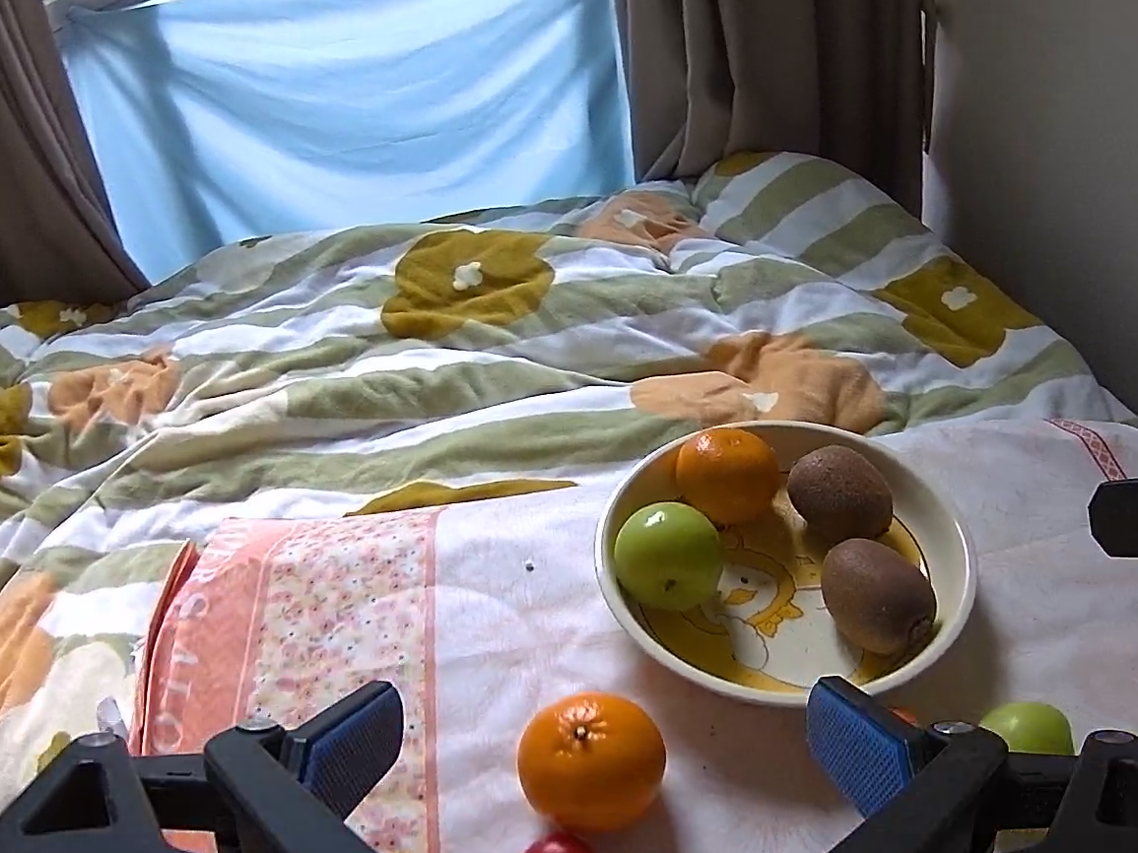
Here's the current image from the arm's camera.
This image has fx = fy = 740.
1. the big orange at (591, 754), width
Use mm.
roughly 61 millimetres
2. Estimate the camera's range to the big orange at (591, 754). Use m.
roughly 0.282 metres
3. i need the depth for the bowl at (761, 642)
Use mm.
roughly 364 millimetres
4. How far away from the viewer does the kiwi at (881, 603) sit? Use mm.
roughly 331 millimetres
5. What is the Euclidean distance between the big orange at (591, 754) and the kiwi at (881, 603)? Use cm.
roughly 15.4 centimetres
